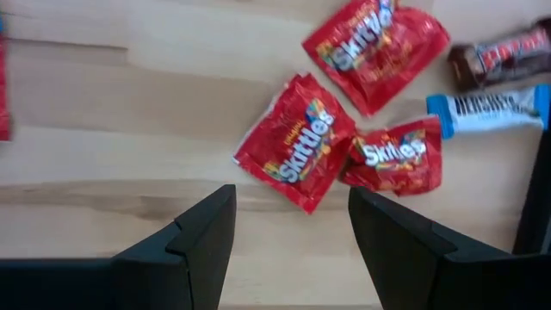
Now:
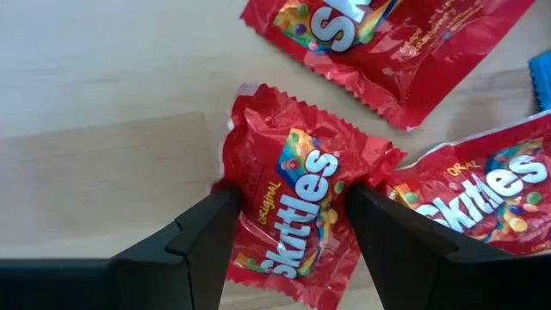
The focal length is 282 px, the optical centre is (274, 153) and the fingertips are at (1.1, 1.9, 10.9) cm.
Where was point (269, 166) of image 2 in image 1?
[300, 111]
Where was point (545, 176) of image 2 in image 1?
[425, 150]
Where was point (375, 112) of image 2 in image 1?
[354, 104]
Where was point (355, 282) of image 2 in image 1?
[328, 204]
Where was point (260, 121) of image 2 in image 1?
[301, 89]
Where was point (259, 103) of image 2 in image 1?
[302, 81]
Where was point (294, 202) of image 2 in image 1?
[309, 132]
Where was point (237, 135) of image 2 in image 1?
[287, 93]
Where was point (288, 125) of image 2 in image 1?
[314, 95]
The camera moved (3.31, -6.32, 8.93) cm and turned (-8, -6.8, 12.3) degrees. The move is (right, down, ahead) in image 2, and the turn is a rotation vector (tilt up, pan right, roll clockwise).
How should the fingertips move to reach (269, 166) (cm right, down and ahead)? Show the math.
In image 1: (300, 111)
Lens distortion: small
Without the rotation = (300, 111) rotated by (8, 6.8, -12.3) degrees = (321, 60)
Parallax in y = 60 - 166 = -106 px
Pixels from centre = 60 - 153 = -93 px
Depth = (focal length × move down - pixels from centre × move ahead) / parallax = (282 × (-6.32) - (-93) × 8.93) / (-106) = (-1782.24 - (-830.49)) / (-106) = -951.75 / (-106) = 9.0 cm
Right of the camera = (x - centre x) × depth / focal length = (269 - 274) × 9.0 / 282 = -0.2 cm
Down from the camera = (y - centre y) × depth / focal length = (166 - 153) × 9.0 / 282 = 0.4 cm
Offset = (right, down, depth) - fingertips = (-0.2, 0.4, 9.0) - (1.1, 1.9, 10.9) = (-1.3, -1.5, -1.9) cm
Between the fingers? no
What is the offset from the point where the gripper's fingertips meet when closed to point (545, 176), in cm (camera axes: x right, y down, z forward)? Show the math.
In image 1: (425, 150)
Lens distortion: small
Without the rotation = (425, 150) rotated by (8, 6.8, -12.3) degrees = (466, 70)
Parallax in y = 70 - 176 = -106 px
Pixels from centre = 70 - 153 = -83 px
Depth = (focal length × move down - pixels from centre × move ahead) / parallax = (282 × (-6.32) - (-83) × 8.93) / (-106) = (-1782.24 - (-741.19)) / (-106) = -1041.05 / (-106) = 9.8 cm
Right of the camera ≈ 9.6 cm
Down from the camera ≈ 0.8 cm
Offset = (right, down, depth) - fingertips = (9.6, 0.8, 9.8) - (1.1, 1.9, 10.9) = (8.5, -1.1, -1.1) cm
Between the fingers? no
